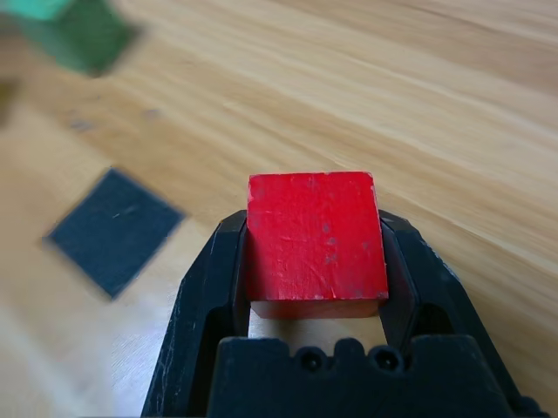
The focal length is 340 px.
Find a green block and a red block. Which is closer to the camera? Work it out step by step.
Green block: pixel (80, 32), depth ~ 18.3 cm
Red block: pixel (316, 266), depth ~ 10.0 cm
Comparison: 10.0 < 18.3
Answer: red block
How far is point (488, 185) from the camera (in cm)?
13.7
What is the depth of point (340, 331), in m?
0.12
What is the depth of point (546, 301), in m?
0.12
